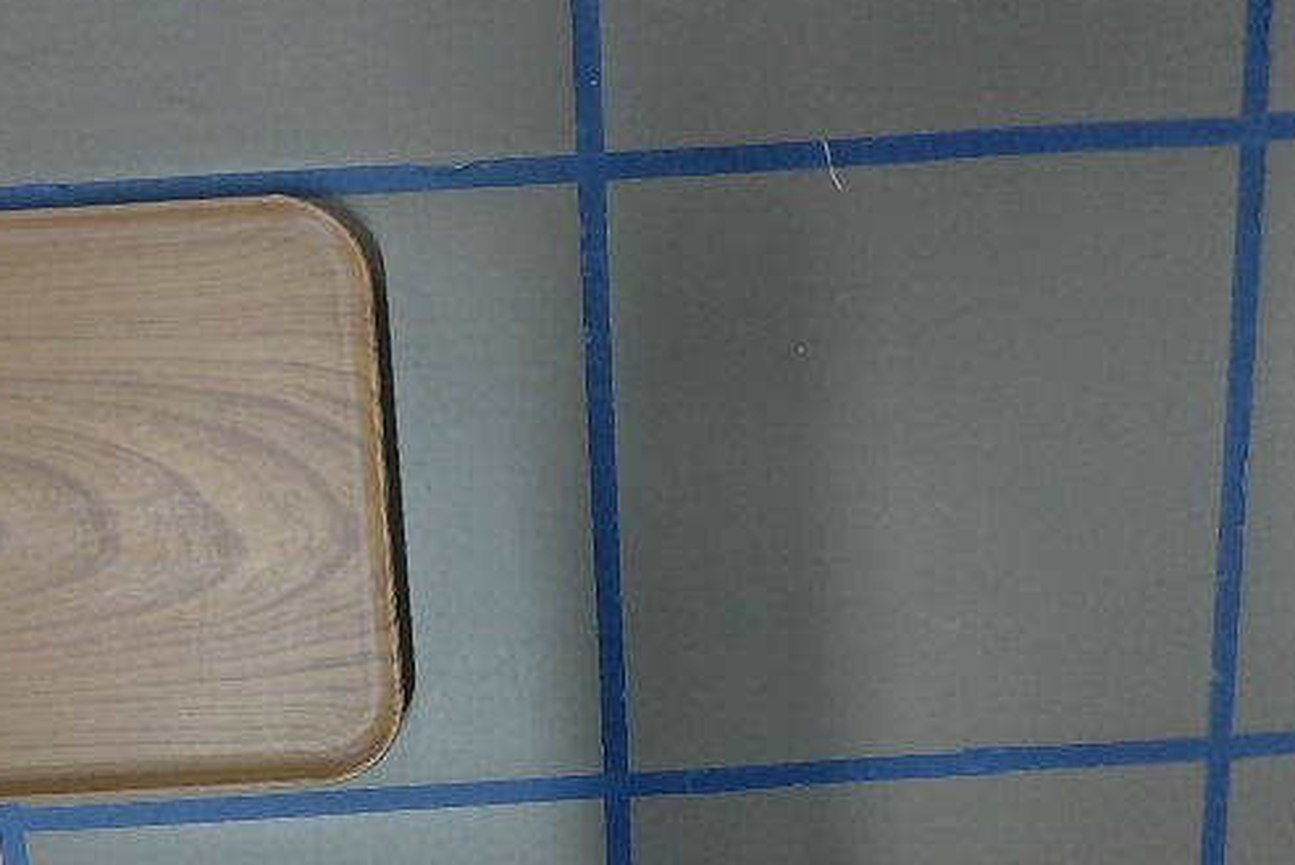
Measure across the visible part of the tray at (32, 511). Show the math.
True span ≈ 22.4 cm
Opposite edges: (9, 215), (41, 795)
Apparent span = √((41 − 9)² + (795 − 215)²) = 581 px
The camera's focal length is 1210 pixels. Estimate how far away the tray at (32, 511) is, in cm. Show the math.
Distance from the camera = focal length × true span / apparent span = 1210 × 22.4 / 581 = 46.7 cm
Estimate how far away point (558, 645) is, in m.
0.473
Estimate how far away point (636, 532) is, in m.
0.465
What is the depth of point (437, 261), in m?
0.445
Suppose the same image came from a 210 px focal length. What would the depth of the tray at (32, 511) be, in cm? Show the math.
Distance from the camera = focal length × true span / apparent span = 210 × 22.4 / 581 = 8.1 cm
